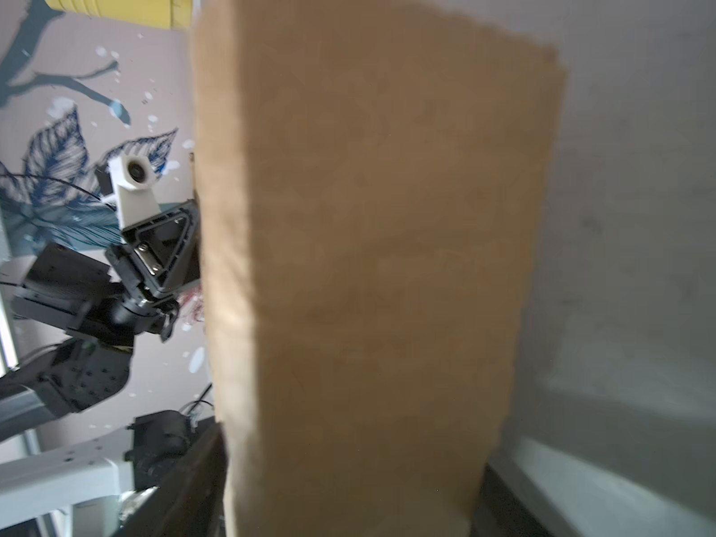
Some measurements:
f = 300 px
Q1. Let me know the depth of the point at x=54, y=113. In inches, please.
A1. 19.2 in

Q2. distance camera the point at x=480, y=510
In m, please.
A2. 0.070 m

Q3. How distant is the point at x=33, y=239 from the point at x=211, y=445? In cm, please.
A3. 71.8 cm

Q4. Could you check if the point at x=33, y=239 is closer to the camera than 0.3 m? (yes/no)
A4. no

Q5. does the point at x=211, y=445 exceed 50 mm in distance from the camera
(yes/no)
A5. yes

